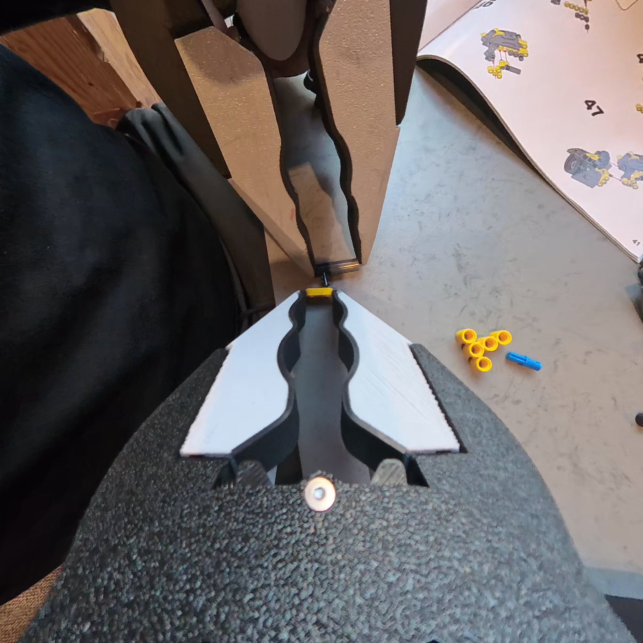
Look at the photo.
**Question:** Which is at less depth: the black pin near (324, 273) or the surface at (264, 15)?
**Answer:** the surface at (264, 15)

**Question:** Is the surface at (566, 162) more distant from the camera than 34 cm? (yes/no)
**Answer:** no

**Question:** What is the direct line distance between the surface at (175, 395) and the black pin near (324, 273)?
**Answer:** 10.1 cm

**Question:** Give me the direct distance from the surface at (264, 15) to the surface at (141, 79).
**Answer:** 98.7 cm

